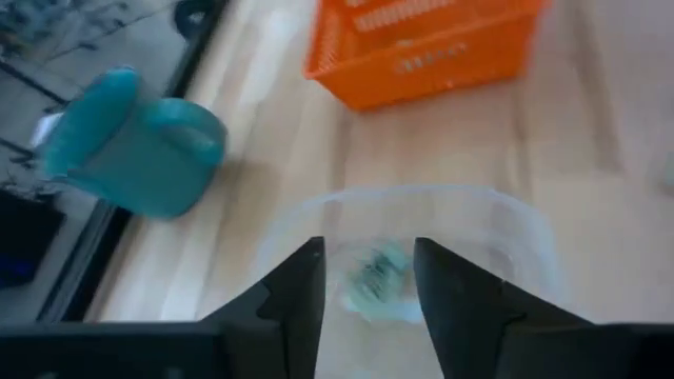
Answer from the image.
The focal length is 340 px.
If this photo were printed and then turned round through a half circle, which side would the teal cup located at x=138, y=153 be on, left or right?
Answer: right
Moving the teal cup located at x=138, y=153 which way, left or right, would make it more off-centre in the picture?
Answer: left
